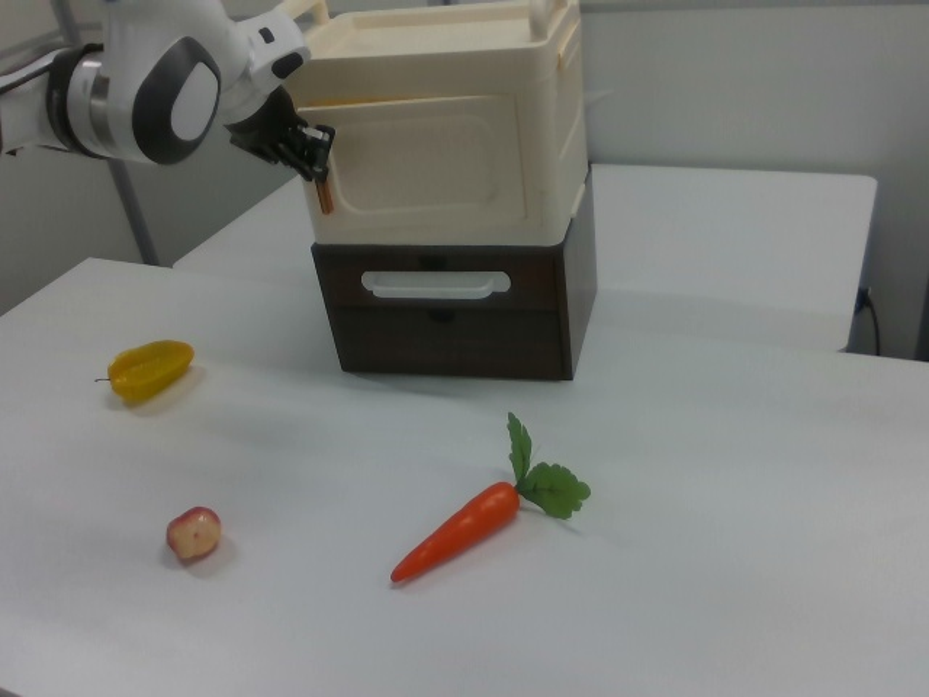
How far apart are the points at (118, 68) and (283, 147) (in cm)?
24.4
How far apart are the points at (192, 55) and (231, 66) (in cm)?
6.8
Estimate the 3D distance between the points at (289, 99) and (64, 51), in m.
0.228
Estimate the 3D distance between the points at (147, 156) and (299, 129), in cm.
22.1
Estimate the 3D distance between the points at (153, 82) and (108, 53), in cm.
4.8
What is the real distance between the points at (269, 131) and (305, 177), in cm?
14.0
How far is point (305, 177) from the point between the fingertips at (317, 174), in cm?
1.7
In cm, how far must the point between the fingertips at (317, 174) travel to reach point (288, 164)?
4.8
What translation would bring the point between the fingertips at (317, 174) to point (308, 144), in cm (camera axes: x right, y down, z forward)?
0.0, -2.3, -6.2
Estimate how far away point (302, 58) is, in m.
0.888
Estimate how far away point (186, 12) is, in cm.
77.3
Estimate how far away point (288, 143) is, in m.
0.981
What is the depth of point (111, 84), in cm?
76.0
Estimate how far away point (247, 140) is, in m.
0.941
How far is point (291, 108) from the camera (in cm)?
94.8
